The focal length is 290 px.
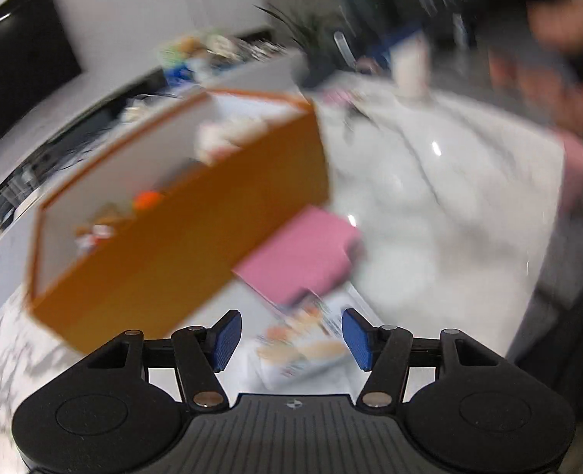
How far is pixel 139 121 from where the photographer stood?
48.18 inches

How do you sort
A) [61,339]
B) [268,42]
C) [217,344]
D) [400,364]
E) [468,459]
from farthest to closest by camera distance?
[268,42], [61,339], [217,344], [400,364], [468,459]

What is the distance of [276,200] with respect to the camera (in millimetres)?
252

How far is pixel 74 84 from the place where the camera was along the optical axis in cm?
101.9

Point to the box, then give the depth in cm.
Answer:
(184,236), 20.5 cm

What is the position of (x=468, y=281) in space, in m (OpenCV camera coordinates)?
(0.149, 0.036, 0.206)

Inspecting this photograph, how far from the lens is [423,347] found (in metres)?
0.09

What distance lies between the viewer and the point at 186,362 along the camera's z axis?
0.08m

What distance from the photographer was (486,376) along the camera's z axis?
59 millimetres

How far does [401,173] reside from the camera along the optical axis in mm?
313

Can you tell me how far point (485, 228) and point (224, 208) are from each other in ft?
0.80

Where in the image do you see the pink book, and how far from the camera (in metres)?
(300, 255), 0.237 metres

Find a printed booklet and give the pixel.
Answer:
[311,344]

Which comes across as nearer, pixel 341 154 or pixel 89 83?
pixel 341 154

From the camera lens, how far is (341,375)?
0.602 ft

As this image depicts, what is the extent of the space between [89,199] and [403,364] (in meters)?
0.39

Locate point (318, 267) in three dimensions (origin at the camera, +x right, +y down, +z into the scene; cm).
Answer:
(2.1, 2.4, 22.3)

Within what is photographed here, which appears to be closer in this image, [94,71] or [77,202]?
[77,202]

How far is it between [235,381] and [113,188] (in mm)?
297

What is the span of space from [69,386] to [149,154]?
14.06 inches
